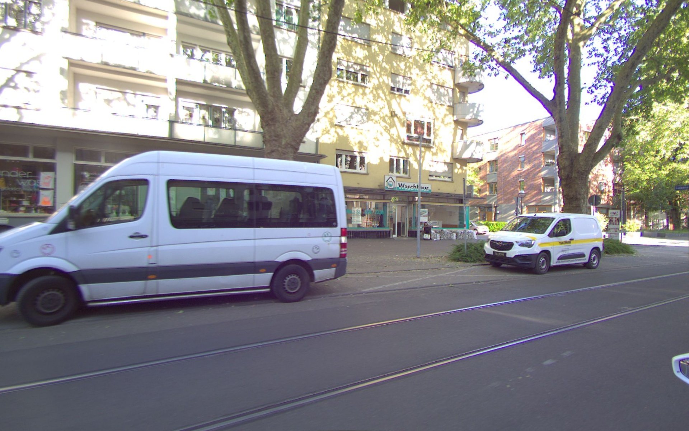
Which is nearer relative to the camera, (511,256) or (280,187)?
(280,187)

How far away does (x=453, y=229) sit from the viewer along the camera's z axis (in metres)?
25.8

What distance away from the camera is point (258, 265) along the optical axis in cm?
633

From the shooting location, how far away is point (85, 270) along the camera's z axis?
5.20 m

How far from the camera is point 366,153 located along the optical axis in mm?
23203

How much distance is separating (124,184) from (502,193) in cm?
4973

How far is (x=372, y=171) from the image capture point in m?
23.3

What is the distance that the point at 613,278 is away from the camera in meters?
9.20

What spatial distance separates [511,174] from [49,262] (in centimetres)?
5022

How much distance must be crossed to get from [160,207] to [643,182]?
54.4m

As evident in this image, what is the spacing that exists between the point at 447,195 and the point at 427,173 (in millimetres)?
4036

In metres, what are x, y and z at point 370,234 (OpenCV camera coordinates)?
(1.51, 1.03, 23.03)

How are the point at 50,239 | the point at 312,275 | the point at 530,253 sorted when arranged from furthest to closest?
1. the point at 530,253
2. the point at 312,275
3. the point at 50,239

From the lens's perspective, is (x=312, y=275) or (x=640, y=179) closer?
(x=312, y=275)

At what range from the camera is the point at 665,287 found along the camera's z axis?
798 cm

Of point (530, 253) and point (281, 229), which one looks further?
point (530, 253)

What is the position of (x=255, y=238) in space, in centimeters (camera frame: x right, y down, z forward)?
(-163, 35, 629)

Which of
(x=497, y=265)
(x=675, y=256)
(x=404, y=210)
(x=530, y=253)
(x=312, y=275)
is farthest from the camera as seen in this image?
(x=404, y=210)

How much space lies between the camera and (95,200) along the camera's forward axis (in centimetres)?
529

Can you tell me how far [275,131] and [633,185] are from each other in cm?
5250

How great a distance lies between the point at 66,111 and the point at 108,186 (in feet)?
45.7

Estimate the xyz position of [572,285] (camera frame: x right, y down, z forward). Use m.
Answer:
(5.15, 1.48, 8.07)

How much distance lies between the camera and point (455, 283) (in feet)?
27.6
